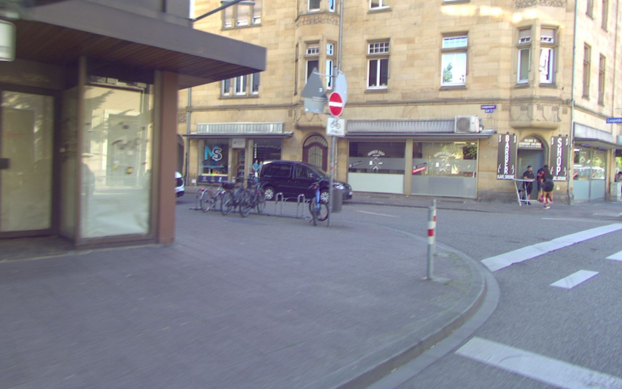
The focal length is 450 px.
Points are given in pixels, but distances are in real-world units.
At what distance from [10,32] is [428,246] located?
25.5 feet

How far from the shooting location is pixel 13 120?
6.47 meters

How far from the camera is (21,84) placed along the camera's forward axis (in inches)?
254

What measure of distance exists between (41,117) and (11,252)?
2.14 meters

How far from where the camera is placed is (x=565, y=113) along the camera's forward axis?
21479 mm

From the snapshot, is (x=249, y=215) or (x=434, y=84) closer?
(x=249, y=215)

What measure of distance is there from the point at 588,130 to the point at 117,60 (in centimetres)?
2315

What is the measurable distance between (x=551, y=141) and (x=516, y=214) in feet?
23.4

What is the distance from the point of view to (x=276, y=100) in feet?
80.8

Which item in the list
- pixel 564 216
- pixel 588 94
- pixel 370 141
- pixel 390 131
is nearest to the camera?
pixel 564 216

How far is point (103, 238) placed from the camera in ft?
21.6

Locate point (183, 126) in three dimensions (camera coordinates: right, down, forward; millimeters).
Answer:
(-7837, -4037, 26894)

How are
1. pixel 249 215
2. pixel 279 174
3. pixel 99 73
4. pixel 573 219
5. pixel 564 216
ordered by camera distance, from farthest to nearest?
pixel 279 174 → pixel 564 216 → pixel 573 219 → pixel 249 215 → pixel 99 73

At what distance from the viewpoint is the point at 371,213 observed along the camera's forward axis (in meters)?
15.0

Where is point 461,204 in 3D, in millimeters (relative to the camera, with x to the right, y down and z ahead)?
(6285, 373, 19498)

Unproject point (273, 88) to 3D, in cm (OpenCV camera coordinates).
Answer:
(-210, -565, 2468)

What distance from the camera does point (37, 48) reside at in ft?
21.1

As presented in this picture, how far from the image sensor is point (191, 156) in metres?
26.7

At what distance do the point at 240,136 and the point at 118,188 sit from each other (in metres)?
19.1

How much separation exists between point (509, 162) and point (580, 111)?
4599mm

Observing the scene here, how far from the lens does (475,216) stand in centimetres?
1510

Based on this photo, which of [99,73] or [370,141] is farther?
[370,141]
